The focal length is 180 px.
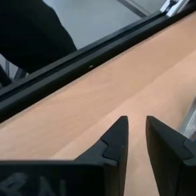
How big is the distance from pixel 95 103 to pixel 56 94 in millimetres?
36

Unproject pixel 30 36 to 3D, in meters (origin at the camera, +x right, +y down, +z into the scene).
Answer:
(-0.159, -0.146, 0.445)

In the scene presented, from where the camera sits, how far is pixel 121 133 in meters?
0.080

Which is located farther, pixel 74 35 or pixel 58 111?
pixel 74 35

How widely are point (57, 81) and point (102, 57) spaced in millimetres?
53

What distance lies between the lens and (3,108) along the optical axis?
0.154m

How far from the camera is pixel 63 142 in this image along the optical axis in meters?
0.139

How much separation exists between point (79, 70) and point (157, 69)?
8.1 centimetres

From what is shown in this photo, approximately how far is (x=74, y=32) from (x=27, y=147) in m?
1.334

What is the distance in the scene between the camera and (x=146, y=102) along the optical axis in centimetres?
15.7

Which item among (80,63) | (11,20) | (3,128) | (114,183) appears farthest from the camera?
(11,20)

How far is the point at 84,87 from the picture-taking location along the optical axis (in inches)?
6.62

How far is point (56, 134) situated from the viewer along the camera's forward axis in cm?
14.3

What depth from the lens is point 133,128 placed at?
144 millimetres

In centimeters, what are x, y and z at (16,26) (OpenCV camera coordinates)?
(-18.6, -16.5, 43.1)

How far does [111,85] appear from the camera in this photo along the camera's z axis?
0.553ft

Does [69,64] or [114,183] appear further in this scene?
[69,64]

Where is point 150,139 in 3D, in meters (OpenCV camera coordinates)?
(0.029, 0.022, 0.093)

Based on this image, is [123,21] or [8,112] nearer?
[8,112]

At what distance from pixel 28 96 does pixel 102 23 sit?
4.601 ft

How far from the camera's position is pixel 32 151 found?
0.449 feet

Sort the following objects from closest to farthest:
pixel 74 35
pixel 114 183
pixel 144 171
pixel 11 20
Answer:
pixel 114 183 → pixel 144 171 → pixel 11 20 → pixel 74 35

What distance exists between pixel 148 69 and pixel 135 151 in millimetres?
88
